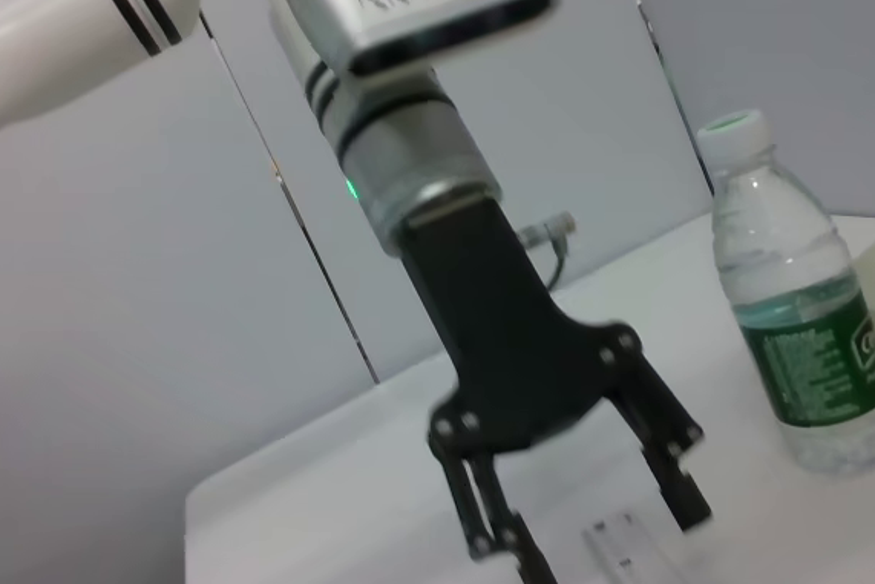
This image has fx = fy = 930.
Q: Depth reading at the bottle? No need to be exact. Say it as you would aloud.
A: Four hundred thirty-two millimetres.
